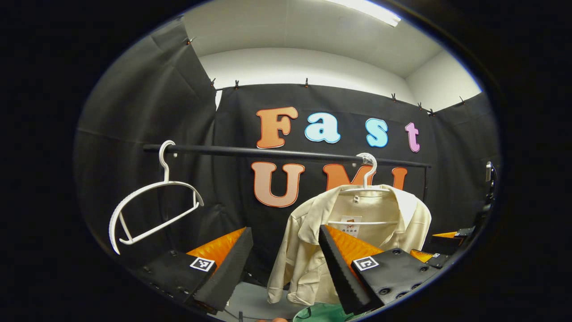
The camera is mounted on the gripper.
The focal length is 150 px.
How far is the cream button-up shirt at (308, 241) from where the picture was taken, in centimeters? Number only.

28.4

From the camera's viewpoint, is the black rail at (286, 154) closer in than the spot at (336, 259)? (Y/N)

N

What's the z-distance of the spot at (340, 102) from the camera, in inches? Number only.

36.9

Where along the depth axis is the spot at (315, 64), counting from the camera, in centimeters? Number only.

112.0

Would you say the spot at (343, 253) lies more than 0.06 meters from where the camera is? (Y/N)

Y

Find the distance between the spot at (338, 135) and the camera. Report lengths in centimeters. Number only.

88.3

